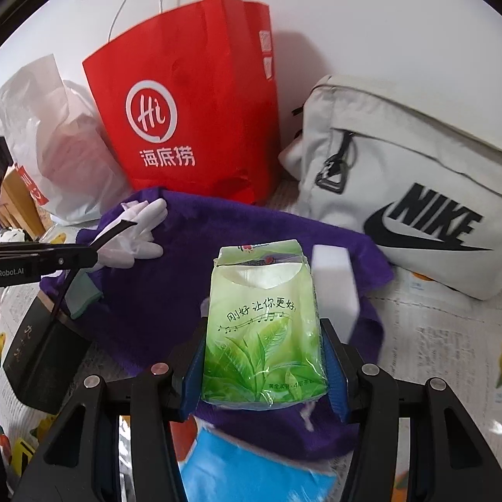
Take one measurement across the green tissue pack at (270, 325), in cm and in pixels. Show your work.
Real span ≈ 5.1 cm
Endpoints: (206, 332), (319, 320)
Span in pixels = √((319 - 206)² + (332 - 320)²) = 114 px
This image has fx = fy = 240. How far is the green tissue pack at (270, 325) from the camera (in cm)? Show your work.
Distance = focal length · real span / span in pixels = 240 · 5.1 / 114 = 10.7 cm
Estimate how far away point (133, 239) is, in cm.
25.3
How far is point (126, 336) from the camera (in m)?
0.209
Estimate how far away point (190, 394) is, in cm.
7.1
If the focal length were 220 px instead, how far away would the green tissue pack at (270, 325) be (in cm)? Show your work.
Distance = focal length · real span / span in pixels = 220 · 5.1 / 114 = 9.8 cm
